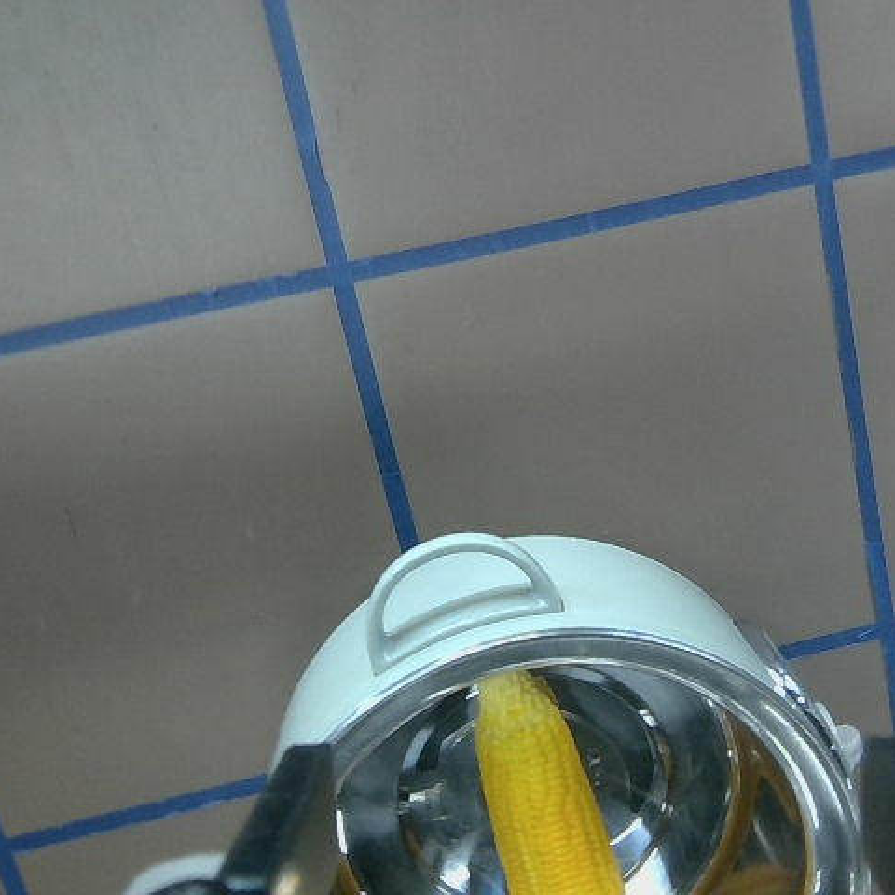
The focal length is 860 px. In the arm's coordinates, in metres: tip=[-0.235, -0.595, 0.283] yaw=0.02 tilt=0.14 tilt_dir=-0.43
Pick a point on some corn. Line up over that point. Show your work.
Corn: at (545, 815)
Going straight down, the gripper lands at: (505, 540)
Offset right in the picture ≈ 0.018 m
Offset up in the picture ≈ -0.128 m
Picture right, in the arm's axes = (cos(yaw), sin(yaw)) = (cos(0.02), sin(0.02)) = (1.000, 0.020)
Picture up, in the arm's axes = (-sin(yaw), cos(yaw)) = (-0.020, 1.000)
Move = offset right × picture right + offset up × picture up = 0.018 × (1.000, 0.020) + (-0.128) × (-0.020, 1.000) = (0.021, -0.128) m
Target = tip + move = (-0.235, -0.595) + (0.021, -0.128) = (-0.214, -0.723) m
Distance to move = √(0.021² + (-0.128)²) = 0.130 m
Already lined up (within 0.02 m)? 0.130 ≥ 0.02, so no
